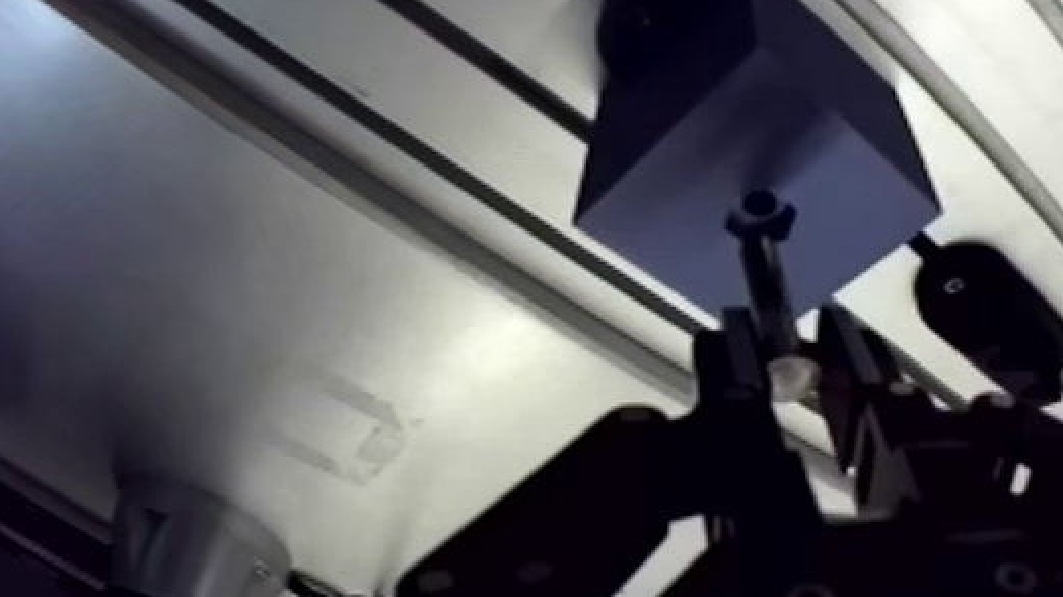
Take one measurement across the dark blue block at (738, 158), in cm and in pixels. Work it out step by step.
True size ≈ 10.9 cm
Opposite edges: (601, 34), (861, 270)
Size in the image = √((861 − 601)² + (270 − 34)²) = 351 px
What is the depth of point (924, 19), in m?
0.238
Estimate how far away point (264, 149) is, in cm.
27.4
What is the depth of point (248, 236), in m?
0.304
